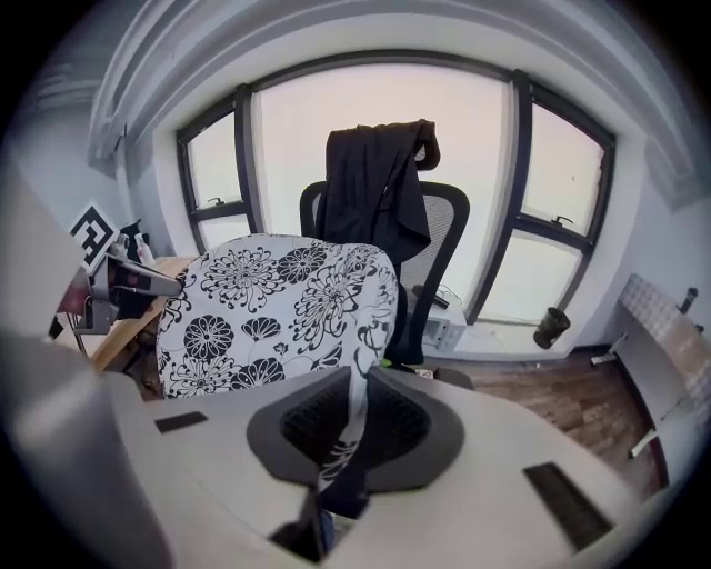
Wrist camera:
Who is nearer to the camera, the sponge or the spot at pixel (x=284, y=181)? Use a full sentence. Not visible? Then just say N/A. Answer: N/A
Point to a dark jacket, then give the depth in mm. Not visible? Then just say N/A. Answer: (x=379, y=178), 412mm
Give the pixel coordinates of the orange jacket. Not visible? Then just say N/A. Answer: N/A
Which sits further from the lens, the spot at pixel (x=481, y=328) or the spot at pixel (x=377, y=186)? Use a full sentence. Answer: Of the spot at pixel (x=377, y=186) and the spot at pixel (x=481, y=328), the more distant from the viewpoint is the spot at pixel (x=481, y=328).
